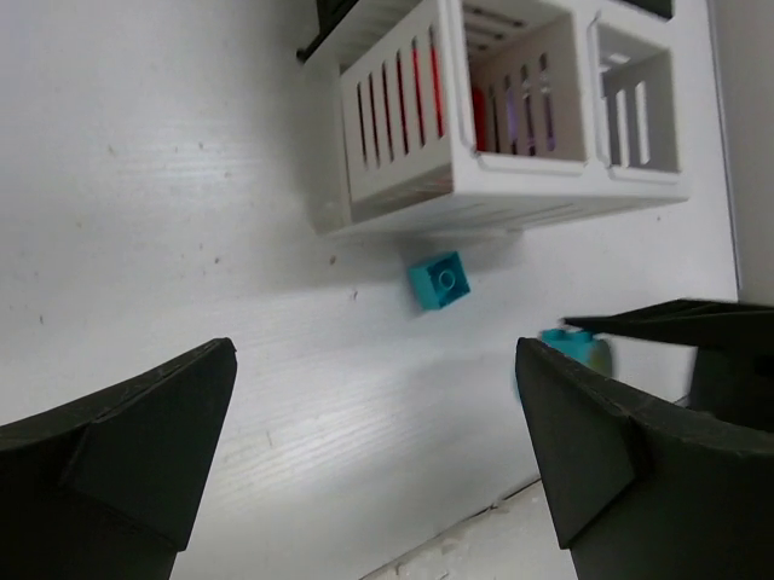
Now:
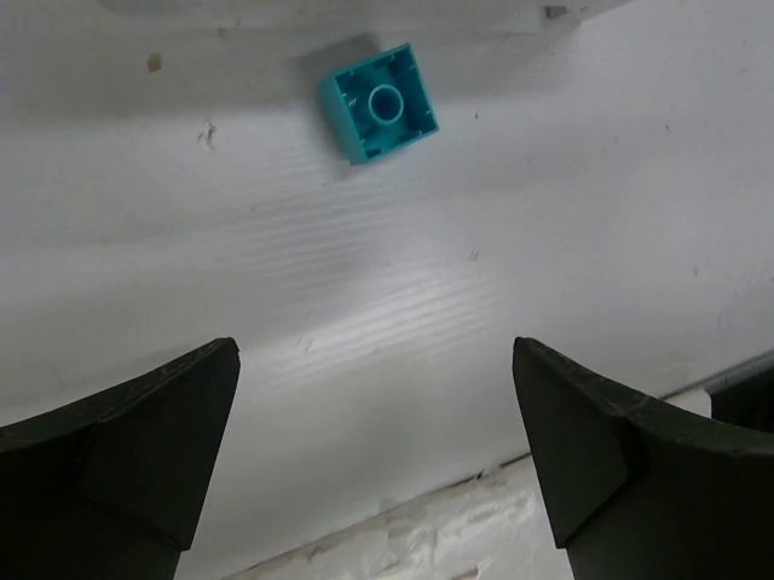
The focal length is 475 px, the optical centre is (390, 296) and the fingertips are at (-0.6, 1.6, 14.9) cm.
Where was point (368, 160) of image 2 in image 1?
[439, 307]
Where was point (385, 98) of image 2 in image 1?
[446, 277]
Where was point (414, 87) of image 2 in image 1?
[459, 271]
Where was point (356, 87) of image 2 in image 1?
[433, 272]
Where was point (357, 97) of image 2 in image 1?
[434, 277]
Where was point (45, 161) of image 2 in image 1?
[277, 311]
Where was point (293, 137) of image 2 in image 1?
[393, 296]
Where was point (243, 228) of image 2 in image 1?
[367, 346]
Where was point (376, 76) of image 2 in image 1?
[441, 266]
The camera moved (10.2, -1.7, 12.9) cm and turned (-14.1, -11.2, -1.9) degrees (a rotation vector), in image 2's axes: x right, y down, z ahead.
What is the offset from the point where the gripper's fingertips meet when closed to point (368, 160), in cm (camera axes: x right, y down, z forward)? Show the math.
In image 1: (439, 307)
Lens distortion: small
With the camera's turn undone = (439, 307) rotated by (14.1, 11.2, 1.9) degrees = (541, 189)
Shift in x = 541 - 368 = 173 px
Pixels from centre = 541 - 390 = 151 px
Depth = (focal length * move right - pixels from centre * move ahead) / shift = (475 * 10.2 - 151 * 12.9) / 173 = (4845 - 1947.9) / 173 = 2897.1 / 173 = 16.7 cm
Right of the camera = (x - centre x) * depth / focal length = (368 - 390) * 16.7 / 475 = -0.8 cm
Down from the camera = (y - centre y) * depth / focal length = (160 - 296) * 16.7 / 475 = -4.8 cm
From the fingertips = (right, down, depth) - fingertips = (-0.8, -4.8, 16.7) - (-0.6, 1.6, 14.9) = (-0.2, -6.4, 1.8) cm
Between the fingers? no
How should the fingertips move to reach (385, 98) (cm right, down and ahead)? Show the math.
In image 1: (446, 277)
Lens distortion: small
With the camera's turn undone = (446, 277) rotated by (14.1, 11.2, 1.9) degrees = (551, 156)
Shift in x = 551 - 385 = 166 px
Pixels from centre = 551 - 390 = 161 px
Depth = (focal length * move right - pixels from centre * move ahead) / shift = (475 * 10.2 - 161 * 12.9) / 166 = (4845 - 2076.9) / 166 = 2768.1 / 166 = 16.7 cm
Right of the camera = (x - centre x) * depth / focal length = (385 - 390) * 16.7 / 475 = -0.2 cm
Down from the camera = (y - centre y) * depth / focal length = (98 - 296) * 16.7 / 475 = -7.0 cm
From the fingertips = (right, down, depth) - fingertips = (-0.2, -7.0, 16.7) - (-0.6, 1.6, 14.9) = (0.4, -8.6, 1.8) cm
Between the fingers? no
